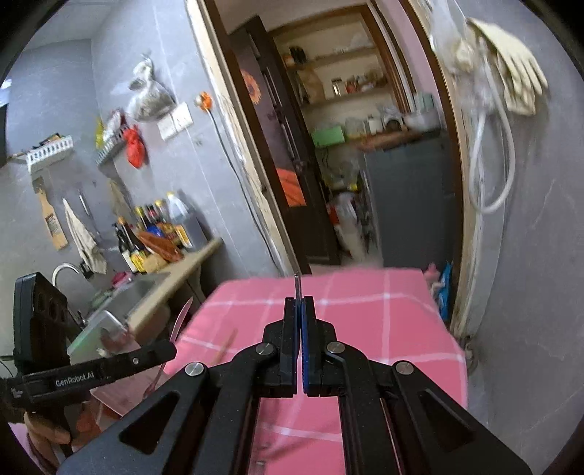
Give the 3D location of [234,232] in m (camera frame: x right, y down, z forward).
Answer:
(-0.229, -0.053, 0.851)

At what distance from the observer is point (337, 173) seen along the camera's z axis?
190.5 cm

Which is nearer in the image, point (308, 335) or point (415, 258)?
point (308, 335)

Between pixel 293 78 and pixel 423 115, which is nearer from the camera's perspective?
pixel 423 115

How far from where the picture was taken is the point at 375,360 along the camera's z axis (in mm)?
246

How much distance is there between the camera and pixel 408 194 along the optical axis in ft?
3.034

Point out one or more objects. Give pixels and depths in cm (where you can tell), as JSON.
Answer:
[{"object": "counter", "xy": [190, 259], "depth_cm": 77.2}, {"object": "sink", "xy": [124, 292], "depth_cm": 78.7}, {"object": "fork", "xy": [298, 287]}]

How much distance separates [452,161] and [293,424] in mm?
836

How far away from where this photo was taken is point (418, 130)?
869mm

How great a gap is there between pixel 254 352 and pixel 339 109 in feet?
6.636

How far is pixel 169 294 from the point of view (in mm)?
613

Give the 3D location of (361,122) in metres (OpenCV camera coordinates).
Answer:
(0.563, -1.020, 1.590)

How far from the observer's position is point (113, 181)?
848 mm

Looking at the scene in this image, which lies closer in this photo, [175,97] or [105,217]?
[175,97]

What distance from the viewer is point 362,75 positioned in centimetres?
141.2

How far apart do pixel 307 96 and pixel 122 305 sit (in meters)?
1.913

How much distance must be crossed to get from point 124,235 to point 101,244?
0.504 feet

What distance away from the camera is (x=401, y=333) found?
259 millimetres
